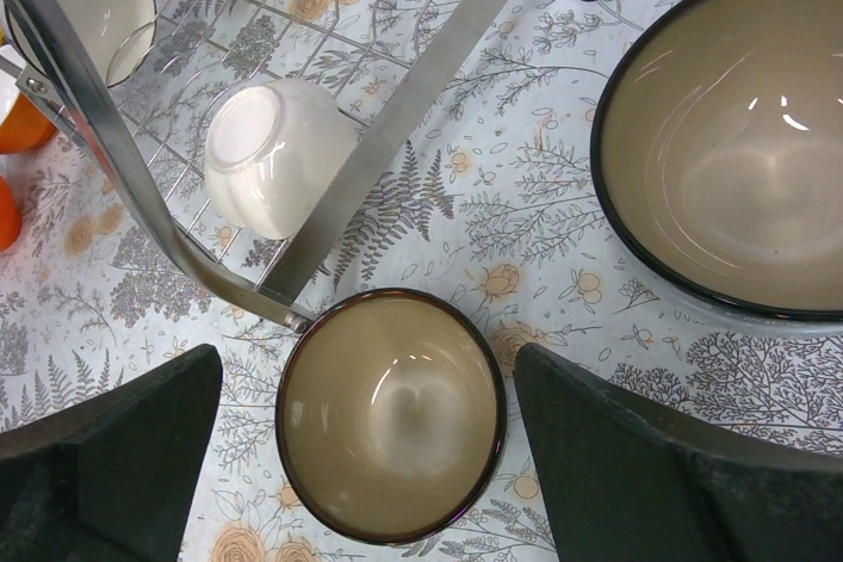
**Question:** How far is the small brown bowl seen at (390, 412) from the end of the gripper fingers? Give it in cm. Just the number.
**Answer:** 14.0

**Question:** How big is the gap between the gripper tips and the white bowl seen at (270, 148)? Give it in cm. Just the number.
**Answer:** 15.9

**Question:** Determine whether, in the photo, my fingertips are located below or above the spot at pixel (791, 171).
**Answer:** below

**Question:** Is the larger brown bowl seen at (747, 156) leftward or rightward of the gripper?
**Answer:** right

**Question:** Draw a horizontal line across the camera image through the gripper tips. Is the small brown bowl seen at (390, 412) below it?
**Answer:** yes

